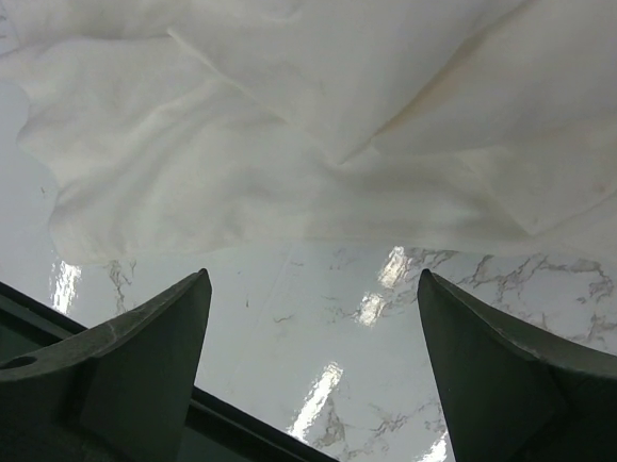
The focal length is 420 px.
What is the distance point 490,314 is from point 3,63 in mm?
236

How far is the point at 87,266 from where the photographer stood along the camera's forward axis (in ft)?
0.850

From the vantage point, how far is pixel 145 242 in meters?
0.243

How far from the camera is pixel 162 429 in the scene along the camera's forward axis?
10.6cm

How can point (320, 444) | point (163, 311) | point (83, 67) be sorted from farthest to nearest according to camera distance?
1. point (320, 444)
2. point (83, 67)
3. point (163, 311)

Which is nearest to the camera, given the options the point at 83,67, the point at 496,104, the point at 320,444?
the point at 496,104

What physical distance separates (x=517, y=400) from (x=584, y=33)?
0.505ft

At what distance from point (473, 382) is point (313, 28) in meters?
0.157

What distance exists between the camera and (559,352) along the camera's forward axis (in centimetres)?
7.8

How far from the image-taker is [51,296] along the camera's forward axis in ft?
0.900

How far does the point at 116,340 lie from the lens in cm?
8.9

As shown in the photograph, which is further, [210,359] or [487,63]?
[210,359]

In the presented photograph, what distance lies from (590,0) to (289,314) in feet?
0.652

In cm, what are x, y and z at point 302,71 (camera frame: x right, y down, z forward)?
(-0.3, -7.3, 19.0)

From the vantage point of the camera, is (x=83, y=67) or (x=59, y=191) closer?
(x=83, y=67)

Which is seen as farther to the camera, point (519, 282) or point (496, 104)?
point (519, 282)

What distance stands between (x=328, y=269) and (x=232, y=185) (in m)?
0.067

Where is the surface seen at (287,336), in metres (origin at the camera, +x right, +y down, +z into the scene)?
(-0.012, 0.061, 0.242)

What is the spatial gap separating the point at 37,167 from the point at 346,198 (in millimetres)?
182

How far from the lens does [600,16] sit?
0.511 ft

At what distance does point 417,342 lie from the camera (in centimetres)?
22.4

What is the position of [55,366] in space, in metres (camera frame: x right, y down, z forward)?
(-0.043, 0.023, 0.072)

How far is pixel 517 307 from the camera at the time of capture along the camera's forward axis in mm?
205
